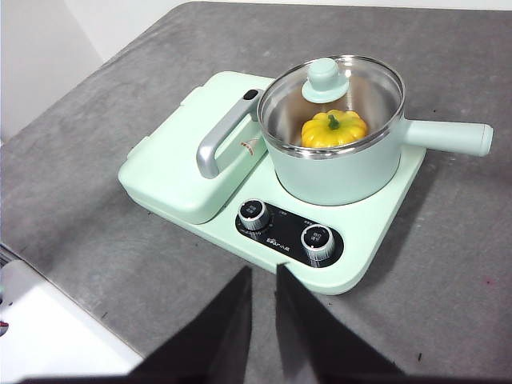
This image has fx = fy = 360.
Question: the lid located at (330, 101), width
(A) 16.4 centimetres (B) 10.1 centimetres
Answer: B

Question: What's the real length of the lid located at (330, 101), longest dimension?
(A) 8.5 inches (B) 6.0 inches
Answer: B

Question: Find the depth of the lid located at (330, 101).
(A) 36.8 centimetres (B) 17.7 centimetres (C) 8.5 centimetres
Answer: A

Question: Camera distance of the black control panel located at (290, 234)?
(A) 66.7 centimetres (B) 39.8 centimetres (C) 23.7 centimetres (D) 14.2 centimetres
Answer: B

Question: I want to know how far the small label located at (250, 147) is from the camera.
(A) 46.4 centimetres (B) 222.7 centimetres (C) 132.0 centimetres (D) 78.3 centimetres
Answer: A

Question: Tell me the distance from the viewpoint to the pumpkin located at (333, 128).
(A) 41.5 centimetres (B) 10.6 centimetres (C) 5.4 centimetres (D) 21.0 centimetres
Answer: A

